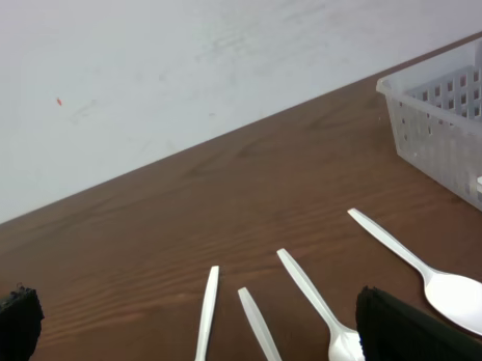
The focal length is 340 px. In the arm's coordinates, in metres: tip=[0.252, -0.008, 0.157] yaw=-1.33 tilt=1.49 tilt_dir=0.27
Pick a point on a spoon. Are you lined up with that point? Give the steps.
Spoon: at (465, 301)
Where the gripper would land if lowered vertically: below the picture
Offset right in the picture ≈ 0.133 m
Offset up in the picture ≈ 0.087 m
Picture right, in the arm's axes = (cos(yaw), sin(yaw)) = (cos(-1.33), sin(-1.33)) = (0.238, -0.971)
Picture up, in the arm's axes = (-sin(yaw), cos(yaw)) = (0.971, 0.238)
Move = offset right · picture right + offset up · picture up = 0.133 · (0.238, -0.971) + 0.087 · (0.971, 0.238) = (0.116, -0.108) m
Target = tip + move = (0.252, -0.008) + (0.116, -0.108) = (0.368, -0.116) m
Length of the move = √(0.116² + (-0.108)²) = 0.158 m
Lined up (within 0.02 m)? 0.158 ≥ 0.02, so no
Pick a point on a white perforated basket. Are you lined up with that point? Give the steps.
White perforated basket: at (454, 94)
Where the gripper would land if lowered vertically: below the picture
Offset right in the picture ≈ 0.250 m
Offset up in the picture ≈ 0.288 m
Picture right, in the arm's axes = (cos(yaw), sin(yaw)) = (cos(-1.33), sin(-1.33)) = (0.238, -0.971)
Picture up, in the arm's axes = (-sin(yaw), cos(yaw)) = (0.971, 0.238)
Move = offset right · picture right + offset up · picture up = 0.250 · (0.238, -0.971) + 0.288 · (0.971, 0.238) = (0.339, -0.174) m
Target = tip + move = (0.252, -0.008) + (0.339, -0.174) = (0.591, -0.182) m
Length of the move = √(0.339² + (-0.174)²) = 0.381 m
Lined up (within 0.02 m)? 0.381 ≥ 0.02, so no
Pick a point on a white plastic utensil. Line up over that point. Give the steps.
White plastic utensil: at (262, 333)
Where the gripper would land if lowered vertically: below the picture
Offset right in the picture ≈ -0.005 m
Offset up in the picture ≈ 0.104 m
Picture right, in the arm's axes = (cos(yaw), sin(yaw)) = (cos(-1.33), sin(-1.33)) = (0.238, -0.971)
Picture up, in the arm's axes = (-sin(yaw), cos(yaw)) = (0.971, 0.238)
Move = offset right · picture right + offset up · picture up = -0.005 · (0.238, -0.971) + 0.104 · (0.971, 0.238) = (0.100, 0.030) m
Target = tip + move = (0.252, -0.008) + (0.100, 0.030) = (0.352, 0.022) m
Length of the move = √(0.100² + 0.030²) = 0.104 m
Already lined up (within 0.02 m)? 0.104 ≥ 0.02, so no
